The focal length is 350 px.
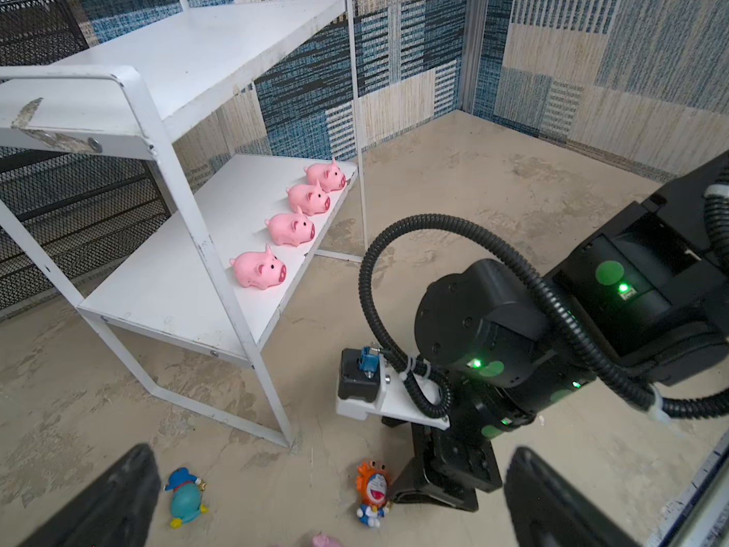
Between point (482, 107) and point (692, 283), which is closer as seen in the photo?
point (692, 283)

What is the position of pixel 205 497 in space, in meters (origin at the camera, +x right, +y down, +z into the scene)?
(-0.167, 0.218, 0.354)

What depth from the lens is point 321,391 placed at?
0.428 meters

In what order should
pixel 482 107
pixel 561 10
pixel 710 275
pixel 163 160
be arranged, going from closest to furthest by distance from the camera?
pixel 163 160 < pixel 710 275 < pixel 561 10 < pixel 482 107

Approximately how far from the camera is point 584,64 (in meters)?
0.731

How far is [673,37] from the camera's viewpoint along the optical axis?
0.616 m

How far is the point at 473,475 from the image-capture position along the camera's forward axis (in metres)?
0.275

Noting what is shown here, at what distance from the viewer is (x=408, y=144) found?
844mm

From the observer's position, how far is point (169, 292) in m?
0.324

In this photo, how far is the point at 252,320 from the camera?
0.969 feet

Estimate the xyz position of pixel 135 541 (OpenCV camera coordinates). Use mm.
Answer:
(-55, 60, 81)

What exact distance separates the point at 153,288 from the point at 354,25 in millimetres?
634

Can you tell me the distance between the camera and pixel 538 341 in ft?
0.759

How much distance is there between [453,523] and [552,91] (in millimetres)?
825

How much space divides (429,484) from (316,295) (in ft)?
1.029

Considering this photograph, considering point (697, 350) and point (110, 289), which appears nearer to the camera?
point (697, 350)

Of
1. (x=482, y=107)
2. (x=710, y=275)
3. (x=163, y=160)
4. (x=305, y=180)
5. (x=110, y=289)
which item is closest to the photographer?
(x=163, y=160)

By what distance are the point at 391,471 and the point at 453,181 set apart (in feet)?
1.734

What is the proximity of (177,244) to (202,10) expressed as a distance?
0.242m

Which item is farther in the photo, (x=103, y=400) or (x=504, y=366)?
(x=103, y=400)

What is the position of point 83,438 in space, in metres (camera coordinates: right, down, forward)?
(-0.342, 0.187, 0.400)

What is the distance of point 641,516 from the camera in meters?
0.338

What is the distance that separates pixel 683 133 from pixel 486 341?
0.723 metres
